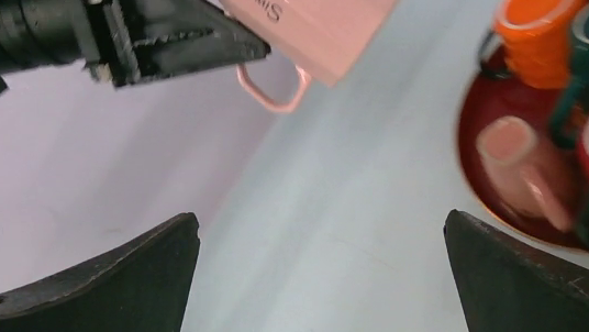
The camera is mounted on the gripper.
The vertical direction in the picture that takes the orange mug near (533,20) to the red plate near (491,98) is down.
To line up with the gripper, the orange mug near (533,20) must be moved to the left in this image.
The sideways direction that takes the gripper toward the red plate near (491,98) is right.
